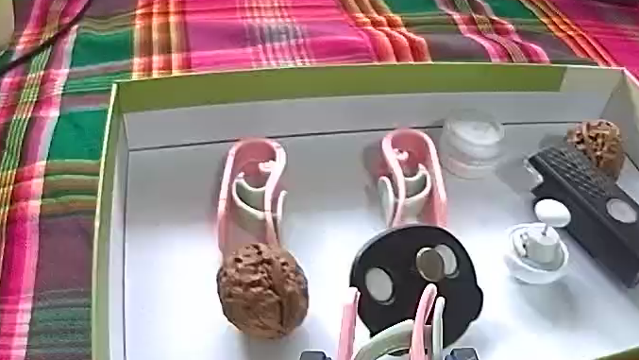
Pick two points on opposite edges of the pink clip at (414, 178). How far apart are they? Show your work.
Actual size ≈ 2.5 cm
Edges: (378, 180), (442, 177)
Apparent size = √((442 − 378)² + (180 − 177)²) = 64 px
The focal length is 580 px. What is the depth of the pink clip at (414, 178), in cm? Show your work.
Distance from the camera = focal length × actual size / apparent size = 580 × 2.5 / 64 = 22.7 cm
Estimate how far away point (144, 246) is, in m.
0.19
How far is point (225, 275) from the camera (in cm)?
16.8
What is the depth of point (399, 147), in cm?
23.4
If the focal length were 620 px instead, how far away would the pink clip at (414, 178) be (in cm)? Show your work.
Distance from the camera = focal length × actual size / apparent size = 620 × 2.5 / 64 = 24.2 cm
